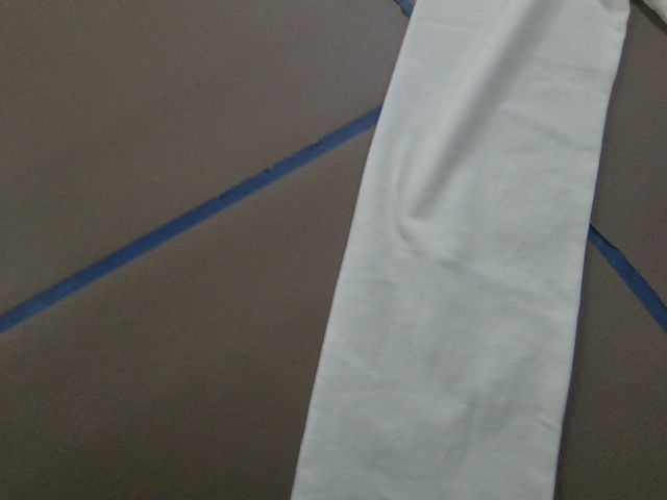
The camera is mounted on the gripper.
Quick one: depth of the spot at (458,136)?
Roughly 11.1 in.
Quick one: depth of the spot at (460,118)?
Roughly 11.3 in.
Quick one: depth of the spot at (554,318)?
Roughly 10.0 in.
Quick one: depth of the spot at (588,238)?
Roughly 10.6 in.
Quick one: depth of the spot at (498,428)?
Roughly 9.4 in.
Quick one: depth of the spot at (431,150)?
Roughly 11.1 in.
